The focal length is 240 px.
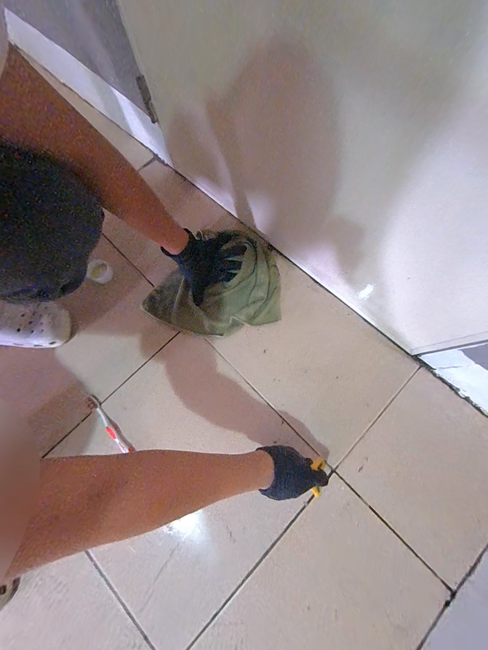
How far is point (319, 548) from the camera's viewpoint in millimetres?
412

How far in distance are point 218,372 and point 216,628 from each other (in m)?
0.406

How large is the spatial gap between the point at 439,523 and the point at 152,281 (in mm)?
720

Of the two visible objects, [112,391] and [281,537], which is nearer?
[281,537]

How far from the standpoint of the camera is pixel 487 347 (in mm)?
346

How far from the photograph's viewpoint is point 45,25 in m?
0.481

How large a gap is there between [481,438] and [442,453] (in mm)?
75

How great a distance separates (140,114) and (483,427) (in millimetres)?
958

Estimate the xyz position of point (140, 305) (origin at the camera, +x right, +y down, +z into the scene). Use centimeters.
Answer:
(-22.9, -4.4, 53.5)

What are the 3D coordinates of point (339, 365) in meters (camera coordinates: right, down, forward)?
(0.193, 0.082, 0.488)

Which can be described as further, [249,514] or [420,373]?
[420,373]

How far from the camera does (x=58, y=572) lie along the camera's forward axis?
42.5 cm

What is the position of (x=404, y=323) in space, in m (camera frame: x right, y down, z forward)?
(0.287, -0.002, 0.431)

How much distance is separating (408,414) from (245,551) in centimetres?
38.9

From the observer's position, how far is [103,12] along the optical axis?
1.261 feet

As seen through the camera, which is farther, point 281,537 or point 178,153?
point 178,153

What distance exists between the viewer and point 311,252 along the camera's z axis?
478 millimetres

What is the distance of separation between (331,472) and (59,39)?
1.015 meters

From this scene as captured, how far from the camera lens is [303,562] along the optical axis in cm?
40.7

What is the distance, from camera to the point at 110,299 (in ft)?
1.768

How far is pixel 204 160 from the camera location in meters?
0.498
